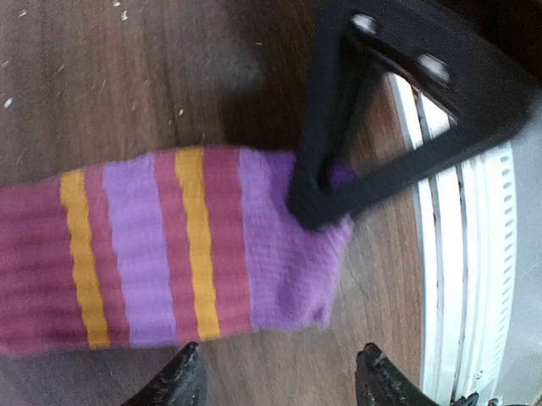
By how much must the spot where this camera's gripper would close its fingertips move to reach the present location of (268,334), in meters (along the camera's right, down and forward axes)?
(-0.006, 0.009, 0.042)

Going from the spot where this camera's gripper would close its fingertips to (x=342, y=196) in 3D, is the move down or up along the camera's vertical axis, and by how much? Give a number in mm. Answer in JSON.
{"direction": "up", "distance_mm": 57}

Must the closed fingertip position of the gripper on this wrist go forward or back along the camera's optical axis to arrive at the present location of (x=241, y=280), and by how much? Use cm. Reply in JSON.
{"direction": "forward", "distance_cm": 2.7}

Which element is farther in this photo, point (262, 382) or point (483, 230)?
point (483, 230)

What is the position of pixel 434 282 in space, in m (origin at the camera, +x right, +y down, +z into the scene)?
(0.105, 0.047, 0.168)

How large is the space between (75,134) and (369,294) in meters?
0.170

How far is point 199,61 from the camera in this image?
11.3 centimetres

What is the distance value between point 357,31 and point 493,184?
18.9cm

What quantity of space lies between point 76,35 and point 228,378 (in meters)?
0.187

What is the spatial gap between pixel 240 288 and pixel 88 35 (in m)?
0.138

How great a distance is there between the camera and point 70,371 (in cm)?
10.4

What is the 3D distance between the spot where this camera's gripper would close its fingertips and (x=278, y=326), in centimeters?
3.2

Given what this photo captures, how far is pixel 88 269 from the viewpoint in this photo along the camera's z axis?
0.101m

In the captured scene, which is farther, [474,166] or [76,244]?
[474,166]

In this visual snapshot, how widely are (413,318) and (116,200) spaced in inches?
7.25

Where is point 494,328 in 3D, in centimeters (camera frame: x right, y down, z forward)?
(20.6, 11.2, 20.3)

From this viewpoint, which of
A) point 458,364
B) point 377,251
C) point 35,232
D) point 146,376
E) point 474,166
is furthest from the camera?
point 458,364

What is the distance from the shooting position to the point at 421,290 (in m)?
0.165

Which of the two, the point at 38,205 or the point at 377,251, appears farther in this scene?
the point at 377,251

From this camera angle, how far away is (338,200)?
0.084 meters

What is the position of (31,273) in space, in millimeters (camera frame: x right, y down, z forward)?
(-110, 28, 92)

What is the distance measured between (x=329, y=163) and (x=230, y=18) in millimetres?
90

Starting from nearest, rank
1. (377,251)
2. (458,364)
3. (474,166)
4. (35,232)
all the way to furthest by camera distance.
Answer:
(35,232) → (377,251) → (474,166) → (458,364)

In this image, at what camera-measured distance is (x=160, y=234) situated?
10.9 cm

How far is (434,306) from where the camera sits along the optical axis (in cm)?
17.1

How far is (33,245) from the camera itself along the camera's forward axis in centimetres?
9.2

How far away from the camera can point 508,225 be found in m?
0.191
